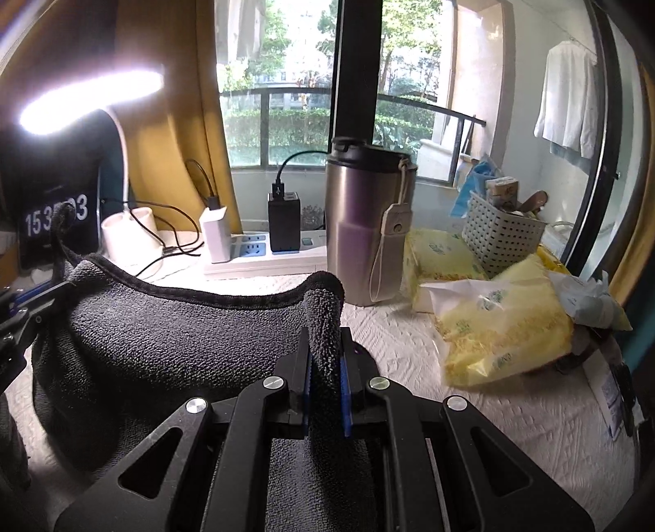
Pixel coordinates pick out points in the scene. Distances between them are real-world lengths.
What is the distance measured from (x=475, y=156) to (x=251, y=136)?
1821mm

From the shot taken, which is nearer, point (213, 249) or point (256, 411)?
point (256, 411)

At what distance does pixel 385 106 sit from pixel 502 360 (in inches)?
87.41

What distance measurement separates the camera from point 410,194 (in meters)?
0.202

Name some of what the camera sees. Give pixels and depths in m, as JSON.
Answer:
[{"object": "steel tumbler", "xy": [364, 228], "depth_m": 0.220}, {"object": "white basket", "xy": [499, 237], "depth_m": 0.256}, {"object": "towel", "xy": [172, 327], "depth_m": 0.111}]

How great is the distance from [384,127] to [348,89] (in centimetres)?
195.6

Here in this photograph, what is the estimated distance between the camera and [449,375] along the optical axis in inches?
7.11

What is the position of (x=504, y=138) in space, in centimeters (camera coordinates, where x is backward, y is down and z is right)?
(-143.1, -103.2, 144.2)

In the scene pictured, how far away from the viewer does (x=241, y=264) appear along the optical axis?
296 mm

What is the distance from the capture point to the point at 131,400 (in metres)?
0.085

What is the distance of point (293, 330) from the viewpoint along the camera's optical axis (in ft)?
0.391

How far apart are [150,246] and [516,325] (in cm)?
44.5

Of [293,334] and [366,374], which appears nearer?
[366,374]

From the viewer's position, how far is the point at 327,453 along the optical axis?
0.081 meters

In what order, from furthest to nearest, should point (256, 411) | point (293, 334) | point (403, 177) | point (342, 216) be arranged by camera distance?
point (342, 216) → point (403, 177) → point (293, 334) → point (256, 411)

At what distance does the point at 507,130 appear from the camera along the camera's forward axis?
4.537 ft

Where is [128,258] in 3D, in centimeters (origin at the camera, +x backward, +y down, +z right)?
(-29.1, -1.3, -28.8)

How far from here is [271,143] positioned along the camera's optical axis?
1652mm
